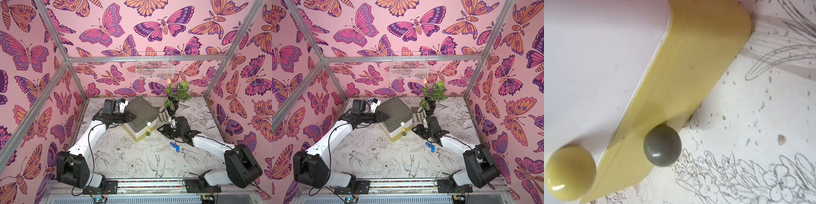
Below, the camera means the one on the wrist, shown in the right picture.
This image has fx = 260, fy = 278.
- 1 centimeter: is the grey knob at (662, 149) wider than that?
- yes
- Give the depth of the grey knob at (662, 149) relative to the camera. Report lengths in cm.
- 18.3 centimeters
